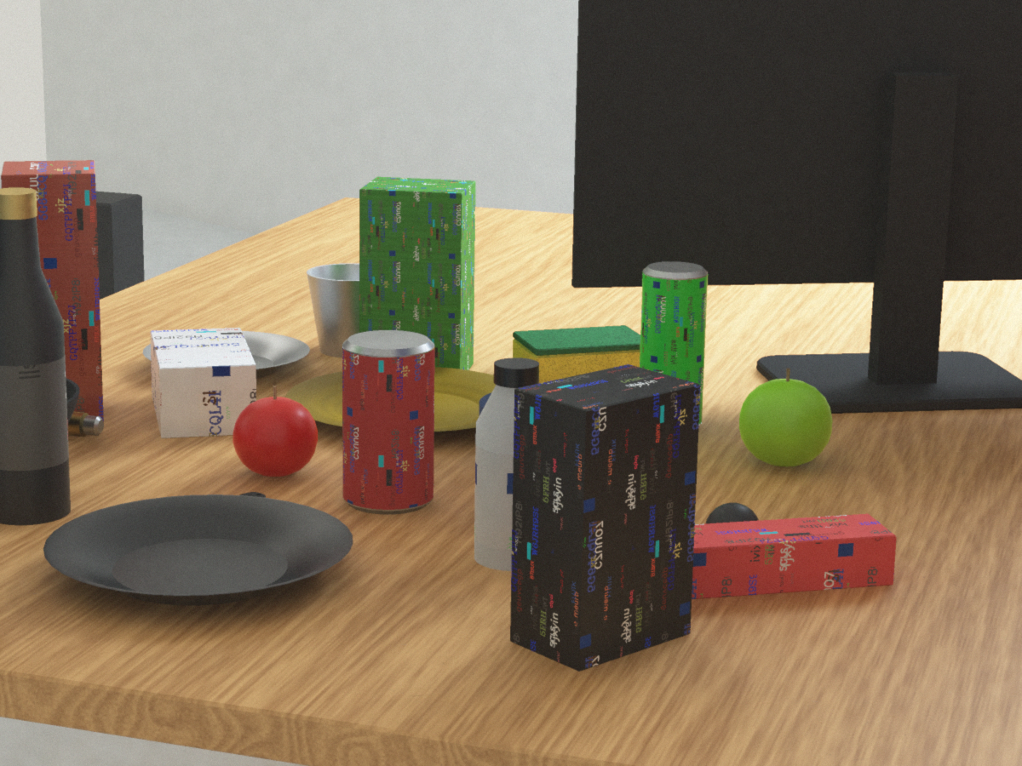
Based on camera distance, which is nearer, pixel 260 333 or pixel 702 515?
pixel 702 515

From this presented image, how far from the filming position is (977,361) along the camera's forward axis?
1934 millimetres

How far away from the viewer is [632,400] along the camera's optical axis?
3.991 feet

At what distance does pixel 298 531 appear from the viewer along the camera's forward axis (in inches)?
56.33

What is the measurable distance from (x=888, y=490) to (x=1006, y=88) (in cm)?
43.7

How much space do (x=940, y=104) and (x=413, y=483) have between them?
1.982 ft

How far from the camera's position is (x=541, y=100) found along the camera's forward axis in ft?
16.430

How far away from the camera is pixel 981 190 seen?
1.843 m

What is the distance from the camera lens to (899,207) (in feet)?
5.929

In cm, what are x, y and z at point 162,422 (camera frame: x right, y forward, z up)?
(-27.8, 168.0, -3.2)

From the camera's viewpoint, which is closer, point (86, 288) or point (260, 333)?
point (86, 288)

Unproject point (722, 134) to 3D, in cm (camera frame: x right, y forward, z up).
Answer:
(18.0, 179.3, 21.2)

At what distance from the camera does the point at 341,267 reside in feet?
6.530

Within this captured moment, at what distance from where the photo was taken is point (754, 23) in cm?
177.3

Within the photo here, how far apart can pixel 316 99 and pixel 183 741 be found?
14.884 feet

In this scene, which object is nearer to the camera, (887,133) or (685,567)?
(685,567)

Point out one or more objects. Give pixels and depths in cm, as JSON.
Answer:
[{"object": "box", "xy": [200, 380], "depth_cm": 167.8}, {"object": "can", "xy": [387, 421], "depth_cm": 148.7}]

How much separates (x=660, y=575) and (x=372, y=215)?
2.186ft
